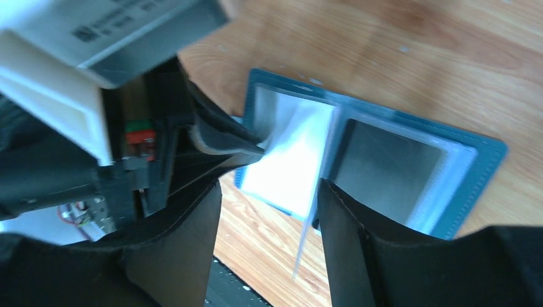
Comparing the surface at <479, 29> and the surface at <102, 74>, the more distant object is the surface at <479, 29>.
Between the surface at <281, 52> and the surface at <52, 156>, the one lying at greater depth is the surface at <281, 52>.
From the viewpoint of this photo, the surface at <319, 82> is 18.0 centimeters away.
In camera coordinates, the surface at <435, 203> has a depth of 15.6 centimeters.
The surface at <319, 82> lies at a distance from the surface at <159, 82> of about 11.4 centimeters.
The surface at <159, 82> sits 9.3 centimeters from the camera.
